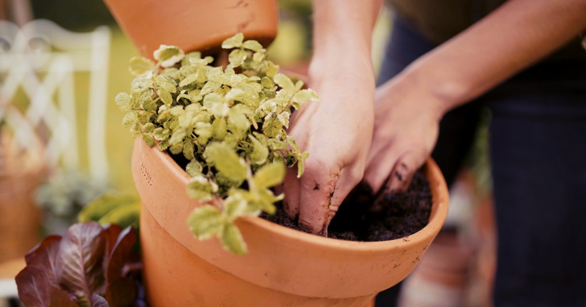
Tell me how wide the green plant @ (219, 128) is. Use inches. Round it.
7
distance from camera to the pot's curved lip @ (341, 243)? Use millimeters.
552
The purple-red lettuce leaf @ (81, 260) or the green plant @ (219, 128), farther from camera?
purple-red lettuce leaf
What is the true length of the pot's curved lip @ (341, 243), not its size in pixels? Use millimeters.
279
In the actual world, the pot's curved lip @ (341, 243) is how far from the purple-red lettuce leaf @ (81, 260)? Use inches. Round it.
11
